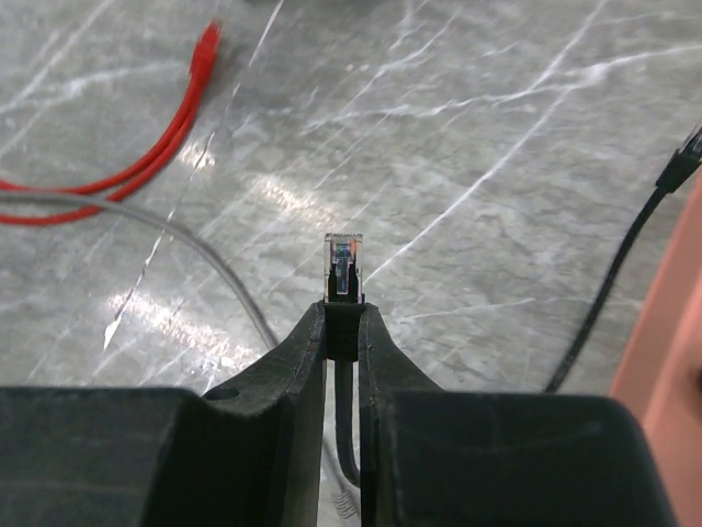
i need the depth for point (613,199)
(A) 626 millimetres (B) 298 millimetres
B
i need the depth for point (420,383)
(A) 82 millimetres (B) 120 millimetres
A
i need the depth for point (359,312)
(A) 36 millimetres (B) 258 millimetres (C) 69 millimetres (D) 134 millimetres
D
i need the depth for point (268,73)
(A) 315 millimetres (B) 156 millimetres
A
i need the depth for point (216,373)
(A) 299 millimetres (B) 142 millimetres (C) 32 millimetres (D) 68 millimetres
A
i need the depth for point (658,122)
(A) 300 millimetres (B) 175 millimetres (C) 883 millimetres (D) 515 millimetres
A
How far is point (613,199) from point (129,197)?
(A) 344 millimetres (B) 700 millimetres
A
